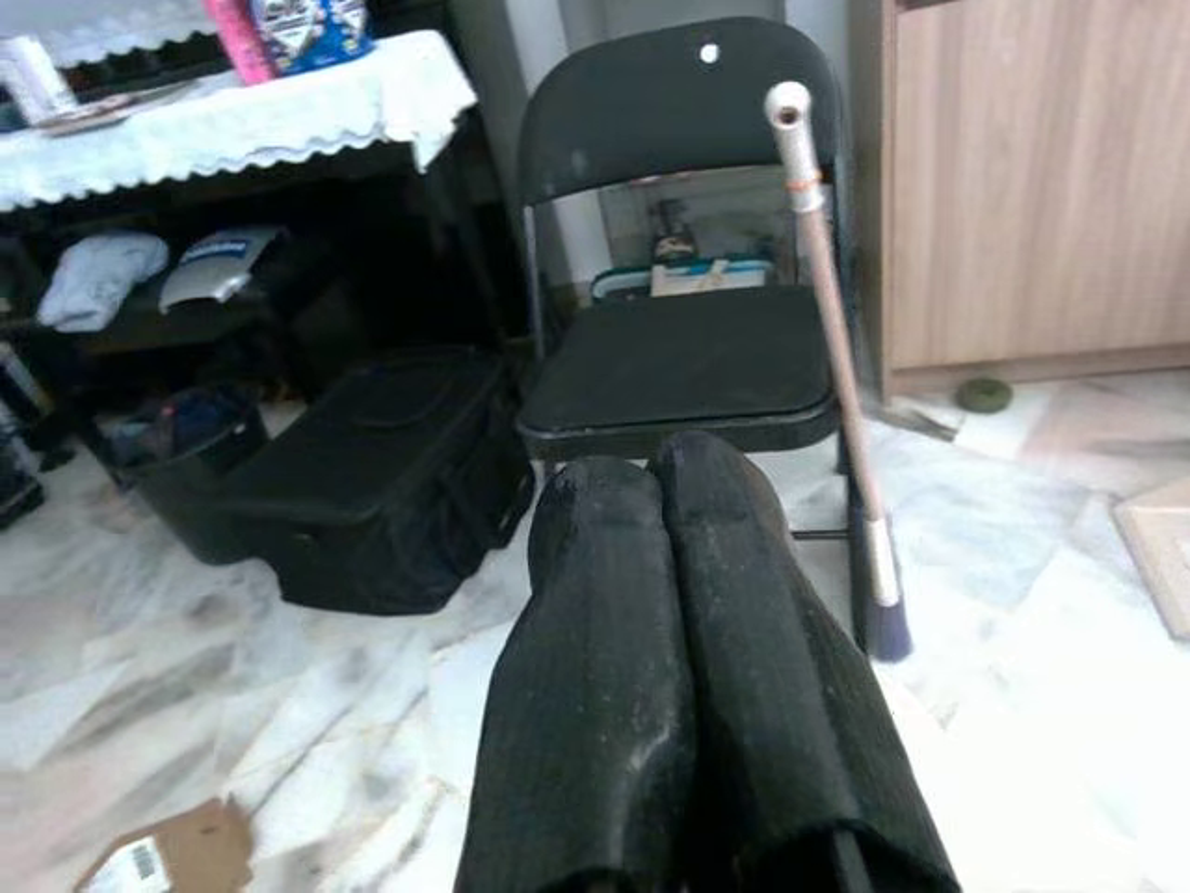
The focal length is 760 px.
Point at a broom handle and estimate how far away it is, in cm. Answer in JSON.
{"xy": [841, 356], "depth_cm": 76.0}
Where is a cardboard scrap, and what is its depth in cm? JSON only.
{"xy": [168, 856], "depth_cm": 96.6}
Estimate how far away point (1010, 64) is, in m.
1.083
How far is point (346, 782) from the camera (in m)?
1.033
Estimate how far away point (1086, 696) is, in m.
0.922
